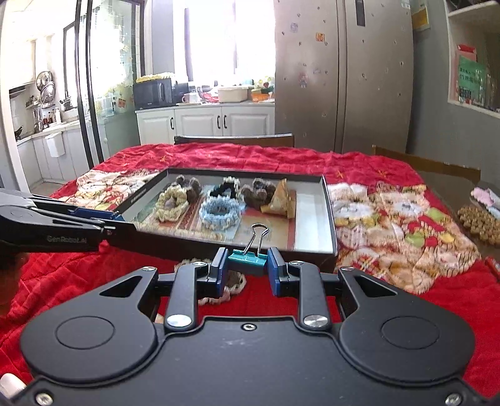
**Question:** Quick check: width of the pale blue crocheted scrunchie seen at (221, 212)? [cm]
**Answer:** Roughly 6.3 cm.

**Question:** Which is at a greater distance from the camera, the pale blue crocheted scrunchie seen at (221, 212) or the box seen at (306, 237)?
**Answer:** The pale blue crocheted scrunchie.

**Question:** Camera distance of the red quilted cloth seen at (73, 279)? [cm]
**Answer:** Roughly 23.0 cm.

**Question:** what is distance of the teal metal binder clip seen at (247, 262) to the camera
[cm]
**Answer:** Roughly 13.4 cm.

